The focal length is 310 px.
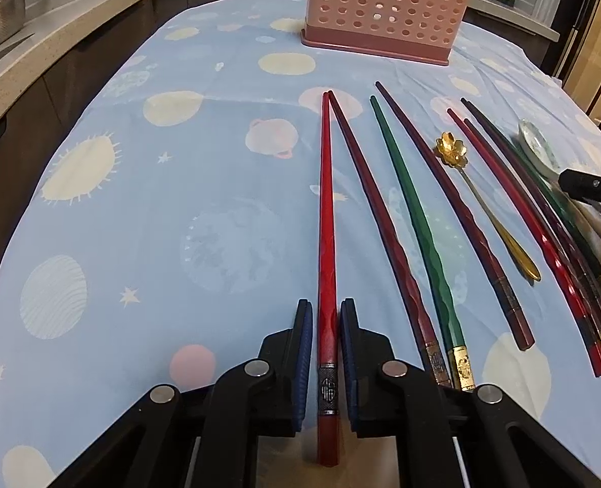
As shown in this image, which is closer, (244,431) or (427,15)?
(244,431)

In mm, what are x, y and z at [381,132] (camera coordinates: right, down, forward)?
(56, -78, 203)

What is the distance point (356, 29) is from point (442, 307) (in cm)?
30.1

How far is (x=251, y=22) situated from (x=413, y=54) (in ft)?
0.719

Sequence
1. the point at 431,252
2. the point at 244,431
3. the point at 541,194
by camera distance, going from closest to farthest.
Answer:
the point at 244,431 → the point at 431,252 → the point at 541,194

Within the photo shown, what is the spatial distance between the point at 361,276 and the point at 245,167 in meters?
0.092

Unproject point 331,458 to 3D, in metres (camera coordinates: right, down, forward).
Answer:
(0.009, 0.076, 0.091)

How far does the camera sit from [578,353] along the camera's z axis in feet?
0.369

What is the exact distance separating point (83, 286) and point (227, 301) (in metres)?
0.077

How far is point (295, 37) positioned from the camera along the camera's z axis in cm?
30.7

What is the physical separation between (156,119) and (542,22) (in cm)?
132.5

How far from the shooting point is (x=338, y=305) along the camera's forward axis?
13.0cm

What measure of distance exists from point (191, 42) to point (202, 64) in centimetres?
8.2

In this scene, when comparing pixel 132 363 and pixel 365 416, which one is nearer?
pixel 365 416

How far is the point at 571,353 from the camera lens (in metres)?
0.113

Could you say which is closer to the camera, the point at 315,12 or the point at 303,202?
the point at 303,202

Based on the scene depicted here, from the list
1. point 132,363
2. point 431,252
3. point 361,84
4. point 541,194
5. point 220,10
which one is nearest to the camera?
point 132,363

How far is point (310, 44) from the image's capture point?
0.294 meters

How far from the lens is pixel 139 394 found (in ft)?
0.336

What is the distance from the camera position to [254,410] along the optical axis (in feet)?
0.215

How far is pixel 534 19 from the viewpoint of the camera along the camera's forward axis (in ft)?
2.146

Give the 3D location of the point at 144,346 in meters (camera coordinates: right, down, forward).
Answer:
(-0.066, 0.043, 0.114)

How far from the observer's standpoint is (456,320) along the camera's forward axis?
12.5cm
